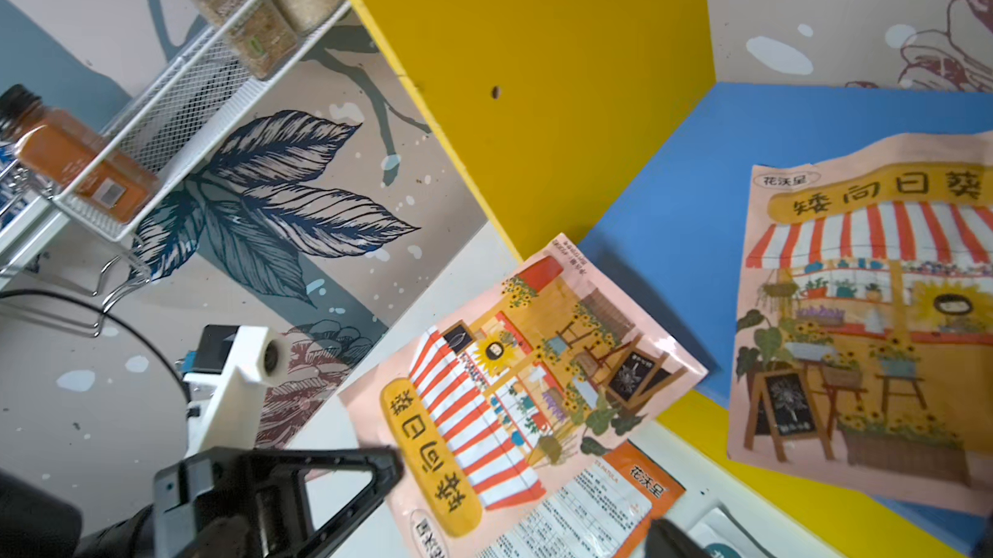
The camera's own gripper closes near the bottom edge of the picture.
the orange-bordered seed packet at (579, 552) forward offset from the jaw tips along the tool axis (cm) ... 15
vertical aim offset for the orange-bordered seed packet at (579, 552), gripper frame (cm) ... 22 down
sideways move to the orange-bordered seed packet at (579, 552) (cm) ... 11 right
